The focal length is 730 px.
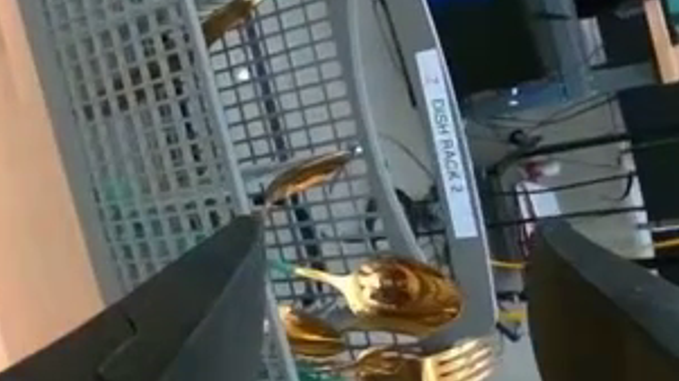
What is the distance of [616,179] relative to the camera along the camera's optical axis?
2948mm

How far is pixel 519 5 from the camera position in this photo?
7.315ft

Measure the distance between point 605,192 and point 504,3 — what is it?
3.632 ft

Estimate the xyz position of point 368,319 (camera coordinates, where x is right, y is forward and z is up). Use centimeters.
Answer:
(1.5, 38.3, -6.5)

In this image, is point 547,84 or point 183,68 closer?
point 183,68

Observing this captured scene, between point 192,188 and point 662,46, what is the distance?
87.61 inches

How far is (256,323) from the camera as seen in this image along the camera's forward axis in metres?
0.10

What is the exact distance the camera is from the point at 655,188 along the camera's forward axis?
9.082ft

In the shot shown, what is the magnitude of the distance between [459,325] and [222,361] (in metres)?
0.32

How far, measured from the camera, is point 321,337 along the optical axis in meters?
0.38

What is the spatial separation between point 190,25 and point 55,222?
0.15 m

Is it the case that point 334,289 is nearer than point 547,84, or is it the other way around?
point 334,289

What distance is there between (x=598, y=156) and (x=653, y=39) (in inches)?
29.12

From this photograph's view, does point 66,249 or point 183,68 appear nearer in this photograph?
point 183,68

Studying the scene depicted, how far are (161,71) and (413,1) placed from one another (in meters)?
0.13

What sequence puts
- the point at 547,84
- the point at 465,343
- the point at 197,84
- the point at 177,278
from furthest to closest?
the point at 547,84 → the point at 465,343 → the point at 197,84 → the point at 177,278

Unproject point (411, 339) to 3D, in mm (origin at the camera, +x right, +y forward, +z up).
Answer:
(38, 393, -77)

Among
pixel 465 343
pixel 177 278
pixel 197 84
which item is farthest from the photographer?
pixel 465 343

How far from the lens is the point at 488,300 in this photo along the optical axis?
1.273 feet

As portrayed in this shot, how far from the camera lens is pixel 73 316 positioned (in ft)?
1.36

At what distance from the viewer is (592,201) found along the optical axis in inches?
119.41

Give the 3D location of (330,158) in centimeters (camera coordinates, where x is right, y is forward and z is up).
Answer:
(-0.5, 40.6, 1.8)

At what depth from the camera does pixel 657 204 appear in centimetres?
277.4
